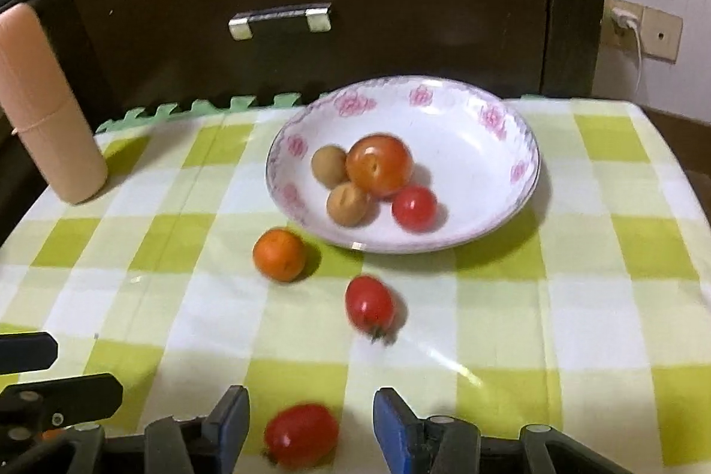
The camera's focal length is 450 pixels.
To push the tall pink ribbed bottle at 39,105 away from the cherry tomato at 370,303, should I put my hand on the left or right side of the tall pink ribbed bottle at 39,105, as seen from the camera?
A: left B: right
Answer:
B
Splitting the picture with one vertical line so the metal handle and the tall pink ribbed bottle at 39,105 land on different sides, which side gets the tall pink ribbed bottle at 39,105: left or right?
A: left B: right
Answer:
A
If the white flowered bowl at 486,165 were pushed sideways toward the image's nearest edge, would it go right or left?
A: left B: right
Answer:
B
